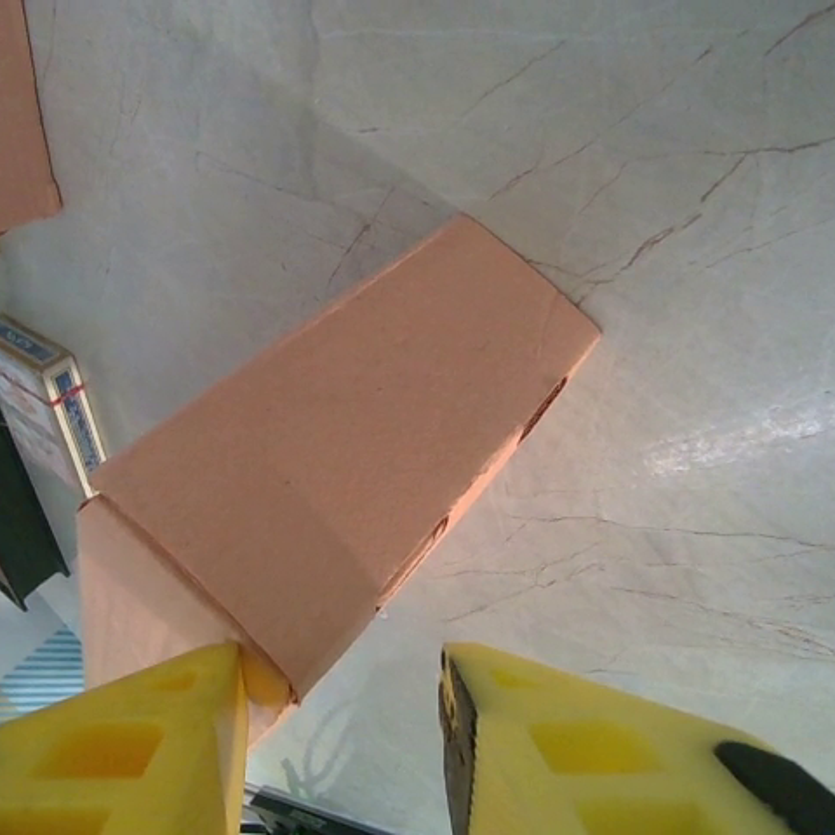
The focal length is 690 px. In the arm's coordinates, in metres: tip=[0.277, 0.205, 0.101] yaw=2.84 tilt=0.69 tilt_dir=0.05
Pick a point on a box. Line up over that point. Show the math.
Box: at (270, 514)
Going straight down, the gripper lands at: (372, 644)
Offset right in the image ≈ -0.021 m
Offset up in the image ≈ 0.012 m
Image right, in the arm's axes = (cos(yaw), sin(yaw)) = (cos(2.84), sin(2.84)) = (-0.955, 0.297)
Image up, in the arm's axes = (-sin(yaw), cos(yaw)) = (-0.297, -0.955)
Move = offset right × image right + offset up × image up = -0.021 × (-0.955, 0.297) + 0.012 × (-0.297, -0.955) = (0.016, -0.018) m
New position = tip + move = (0.277, 0.205) + (0.016, -0.018) = (0.293, 0.187) m
Length of the move = √(0.016² + (-0.018)²) = 0.024 m
Already lined up (within 0.02 m)? 0.024 ≥ 0.02, so no
